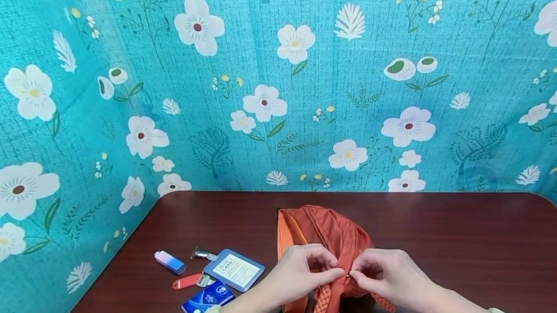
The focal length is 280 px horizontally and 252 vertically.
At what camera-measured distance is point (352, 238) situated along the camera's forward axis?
0.459 meters

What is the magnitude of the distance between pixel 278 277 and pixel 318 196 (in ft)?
1.391

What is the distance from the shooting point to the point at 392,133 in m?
0.642

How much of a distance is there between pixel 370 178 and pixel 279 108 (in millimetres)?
314

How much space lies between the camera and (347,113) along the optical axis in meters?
0.621

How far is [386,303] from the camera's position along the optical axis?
387 millimetres

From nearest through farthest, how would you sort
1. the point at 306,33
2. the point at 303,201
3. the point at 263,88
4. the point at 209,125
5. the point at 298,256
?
the point at 298,256 < the point at 306,33 < the point at 263,88 < the point at 209,125 < the point at 303,201

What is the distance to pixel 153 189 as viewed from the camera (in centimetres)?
76.0

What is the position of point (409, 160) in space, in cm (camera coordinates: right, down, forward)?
(32.5, 1.1, 68.1)

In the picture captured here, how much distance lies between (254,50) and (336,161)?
335 millimetres

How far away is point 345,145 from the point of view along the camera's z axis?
67.4 cm

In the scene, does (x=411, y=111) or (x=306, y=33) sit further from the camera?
(x=411, y=111)

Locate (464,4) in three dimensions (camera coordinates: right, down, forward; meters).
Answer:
(0.309, -0.281, 0.457)

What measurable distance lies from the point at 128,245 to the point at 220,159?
29.6cm

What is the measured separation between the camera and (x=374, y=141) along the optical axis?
0.662 meters

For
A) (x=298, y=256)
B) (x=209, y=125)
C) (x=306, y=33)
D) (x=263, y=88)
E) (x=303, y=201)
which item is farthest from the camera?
(x=303, y=201)

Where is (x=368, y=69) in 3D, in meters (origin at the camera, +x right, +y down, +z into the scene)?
(0.180, -0.191, 0.558)

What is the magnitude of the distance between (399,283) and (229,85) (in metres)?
0.493

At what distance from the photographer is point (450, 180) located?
692 mm

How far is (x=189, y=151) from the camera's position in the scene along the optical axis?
0.739 m

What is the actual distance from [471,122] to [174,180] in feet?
2.471

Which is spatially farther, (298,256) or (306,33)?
(306,33)

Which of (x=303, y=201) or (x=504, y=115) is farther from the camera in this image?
(x=303, y=201)
